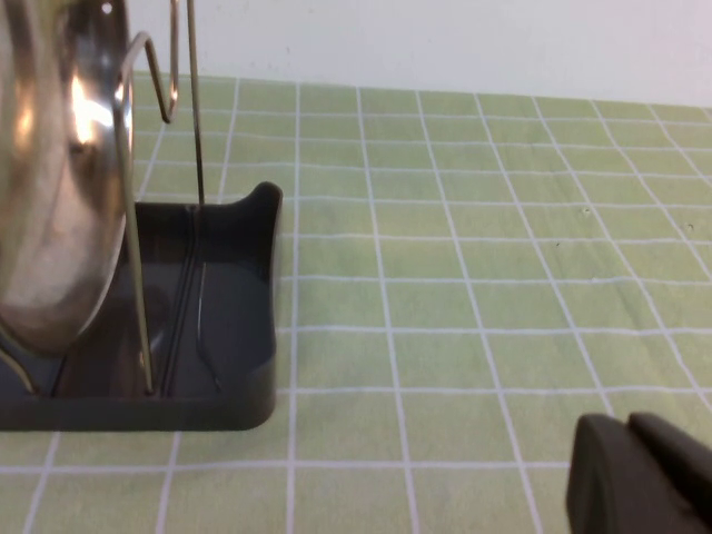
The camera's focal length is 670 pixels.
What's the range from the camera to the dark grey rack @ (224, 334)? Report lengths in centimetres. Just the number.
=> 34.6
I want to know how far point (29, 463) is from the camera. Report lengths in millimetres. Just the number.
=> 280
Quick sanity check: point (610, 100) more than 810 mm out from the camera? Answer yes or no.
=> No.
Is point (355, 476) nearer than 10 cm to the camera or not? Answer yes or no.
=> No.
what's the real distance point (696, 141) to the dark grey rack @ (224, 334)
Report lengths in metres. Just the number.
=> 0.429
